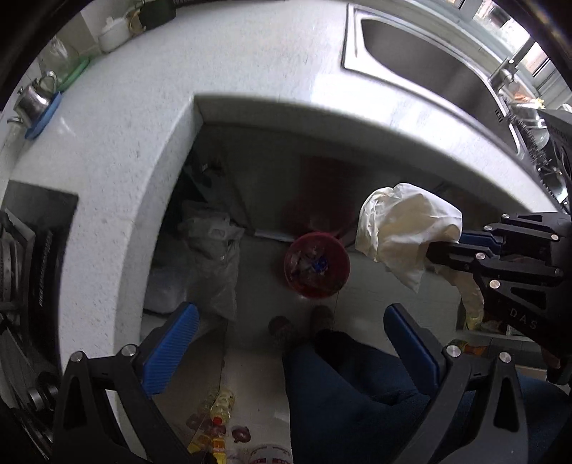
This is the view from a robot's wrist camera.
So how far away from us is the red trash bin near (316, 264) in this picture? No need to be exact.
31 inches.
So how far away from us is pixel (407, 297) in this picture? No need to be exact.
36 inches.
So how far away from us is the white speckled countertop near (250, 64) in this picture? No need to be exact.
7 inches.
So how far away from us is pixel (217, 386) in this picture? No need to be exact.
30 inches.
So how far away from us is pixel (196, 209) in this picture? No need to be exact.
21 inches.
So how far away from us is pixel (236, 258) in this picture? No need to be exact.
30 inches.
